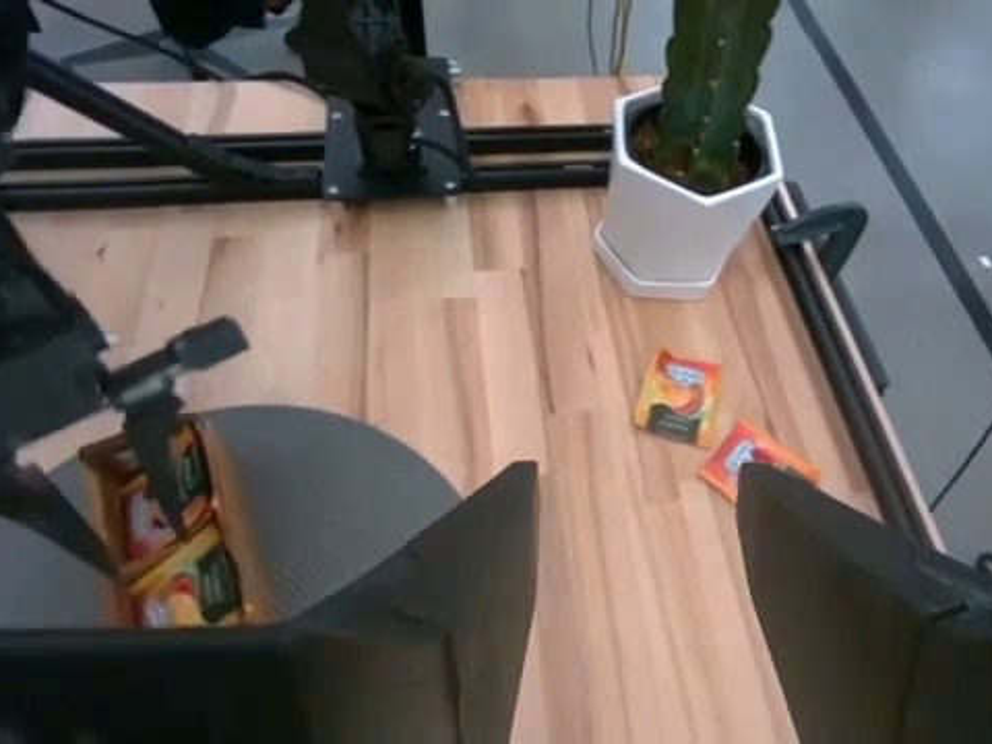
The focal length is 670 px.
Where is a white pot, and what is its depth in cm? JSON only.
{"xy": [668, 234], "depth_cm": 53.4}
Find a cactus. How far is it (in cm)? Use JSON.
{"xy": [720, 40], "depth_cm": 43.3}
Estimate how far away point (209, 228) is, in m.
0.607
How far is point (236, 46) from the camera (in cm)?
197.5
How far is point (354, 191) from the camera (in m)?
0.615
